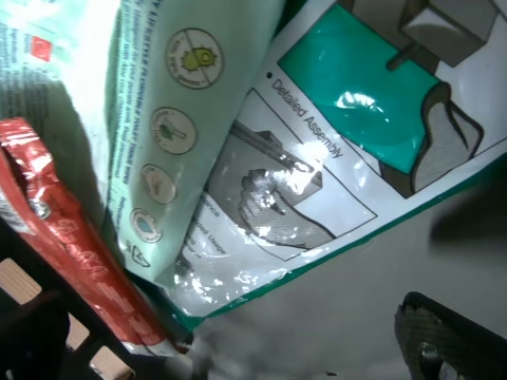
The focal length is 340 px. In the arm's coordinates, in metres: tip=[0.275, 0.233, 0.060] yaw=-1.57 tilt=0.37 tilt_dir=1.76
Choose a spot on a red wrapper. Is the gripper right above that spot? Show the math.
Red wrapper: pixel (47, 227)
Going straight down, the gripper lands at: (257, 245)
Gap right in the picture ≈ -0.060 m
Gap up in the picture ≈ 0.013 m
Picture right, in the arm's axes = (cos(yaw), sin(yaw)) = (cos(-1.57), sin(-1.57)) = (0.001, -1.000)
Picture up, in the arm's axes = (-sin(yaw), cos(yaw)) = (1.000, 0.001)
Move = gap right * picture right + gap up * picture up = -0.060 * (0.001, -1.000) + 0.013 * (1.000, 0.001) = (0.013, 0.060) m
New position = tip + move = (0.275, 0.233) + (0.013, 0.060) = (0.288, 0.293) m
Length of the move = sqrt(0.013^2 + 0.060^2) = 0.061 m
Lined up (within 0.02 m)? 0.061 >= 0.02, so no
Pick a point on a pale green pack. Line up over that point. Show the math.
Pale green pack: pixel (163, 126)
Going straight down, the gripper lands at: (257, 245)
Gap right in the picture ≈ -0.021 m
Gap up in the picture ≈ 0.047 m
Picture right, in the arm's axes = (cos(yaw), sin(yaw)) = (cos(-1.57), sin(-1.57)) = (0.001, -1.000)
Picture up, in the arm's axes = (-sin(yaw), cos(yaw)) = (1.000, 0.001)
Move = gap right * picture right + gap up * picture up = -0.021 * (0.001, -1.000) + 0.047 * (1.000, 0.001) = (0.047, 0.021) m
New position = tip + move = (0.275, 0.233) + (0.047, 0.021) = (0.322, 0.254) m
Length of the move = sqrt(0.047^2 + 0.021^2) = 0.051 m
Already lined up (within 0.02 m)? 0.051 >= 0.02, so no
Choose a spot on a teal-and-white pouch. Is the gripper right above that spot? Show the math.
Teal-and-white pouch: pixel (353, 137)
Going straight down, the gripper lands at: (257, 245)
Gap right in the picture ≈ 0.024 m
Gap up in the picture ≈ 0.045 m
Picture right, in the arm's axes = (cos(yaw), sin(yaw)) = (cos(-1.57), sin(-1.57)) = (0.001, -1.000)
Picture up, in the arm's axes = (-sin(yaw), cos(yaw)) = (1.000, 0.001)
Move = gap right * picture right + gap up * picture up = 0.024 * (0.001, -1.000) + 0.045 * (1.000, 0.001) = (0.045, -0.024) m
New position = tip + move = (0.275, 0.233) + (0.045, -0.024) = (0.320, 0.209) m
Length of the move = sqrt(0.045^2 + (-0.024)^2) = 0.051 m
Lined up (within 0.02 m)? 0.051 >= 0.02, so no
